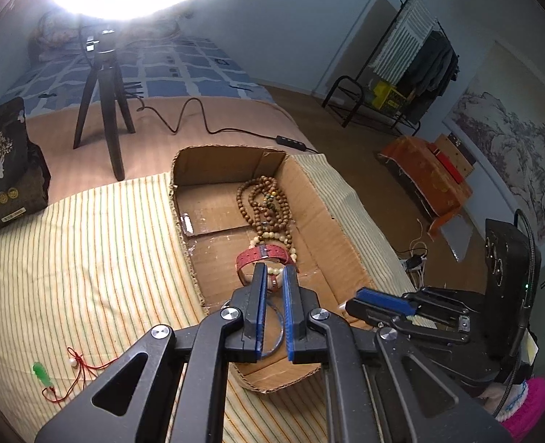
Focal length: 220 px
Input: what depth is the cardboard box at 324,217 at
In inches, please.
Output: That's 11 in.
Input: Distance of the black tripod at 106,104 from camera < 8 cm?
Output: no
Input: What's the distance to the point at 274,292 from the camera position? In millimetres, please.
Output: It's roughly 237 mm from the lens.
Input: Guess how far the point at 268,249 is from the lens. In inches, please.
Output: 8 in.
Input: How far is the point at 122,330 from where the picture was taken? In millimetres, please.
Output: Roughly 155 mm.
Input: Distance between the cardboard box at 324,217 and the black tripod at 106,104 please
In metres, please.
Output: Straight line: 0.31 m.
